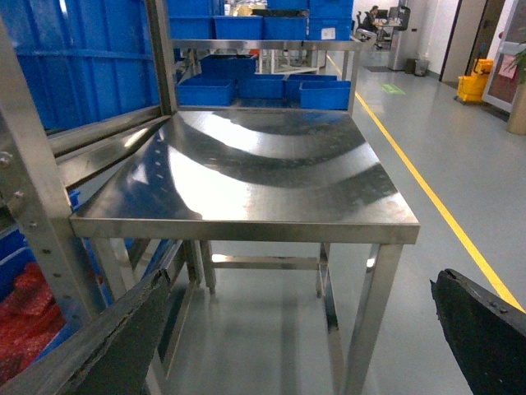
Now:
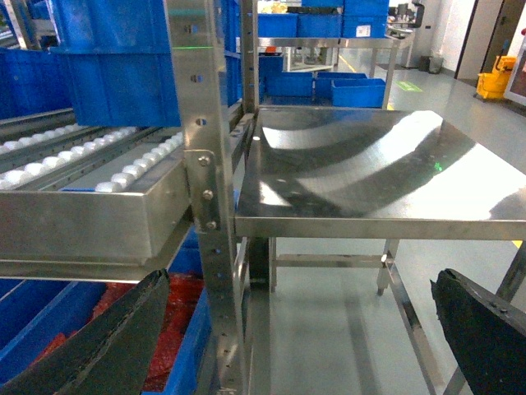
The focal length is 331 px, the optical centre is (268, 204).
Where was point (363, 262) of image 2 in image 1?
[302, 264]
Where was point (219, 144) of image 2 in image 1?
[17, 146]
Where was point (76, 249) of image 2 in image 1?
out of view
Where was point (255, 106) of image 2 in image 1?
[172, 108]
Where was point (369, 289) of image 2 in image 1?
[309, 291]
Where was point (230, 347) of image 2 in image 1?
hidden
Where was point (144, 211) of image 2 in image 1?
out of view
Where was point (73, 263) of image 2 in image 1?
out of view
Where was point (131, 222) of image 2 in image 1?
out of view
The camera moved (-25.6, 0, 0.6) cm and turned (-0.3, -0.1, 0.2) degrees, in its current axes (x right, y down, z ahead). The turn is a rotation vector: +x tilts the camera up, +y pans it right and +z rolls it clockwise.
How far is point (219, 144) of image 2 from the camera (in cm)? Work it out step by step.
Same point in image 1: (17, 146)
Lens distortion: small
Corrected for the turn = (17, 146) rotated by (0.3, 0.1, -0.2) degrees = (17, 145)
Disparity in x = 17 - 219 = -202 px
Pixels from centre = 17 - 268 = -251 px
Depth = (focal length * move right - pixels from centre * move ahead) / disparity = (331 * (-25.6) - (-251) * 0.6) / (-202) = (-8473.6 - (-150.6)) / (-202) = -8323 / (-202) = 41.2 cm
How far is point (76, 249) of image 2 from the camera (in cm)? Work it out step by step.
Same point in image 1: out of view, so can't triangulate
Depth ~ 31.8 cm
